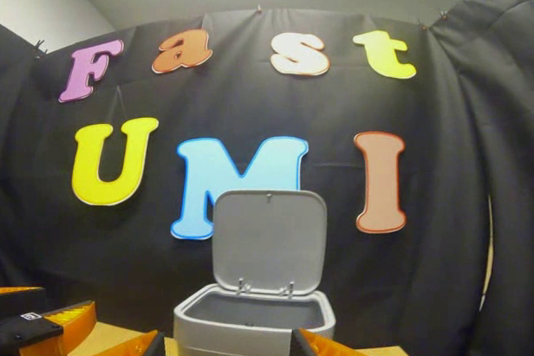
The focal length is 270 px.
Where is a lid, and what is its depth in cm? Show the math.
Location: (270, 220)
Edge pixels: (211, 241), (324, 241)
Span in the image = 324 - 211 = 113 px
Physical span ~ 19.2 cm
Depth = focal length * physical span / span in the image = 270 * 19.2 / 113 = 45.9 cm
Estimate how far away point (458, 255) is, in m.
0.586
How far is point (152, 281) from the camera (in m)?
0.733
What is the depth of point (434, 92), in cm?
61.9
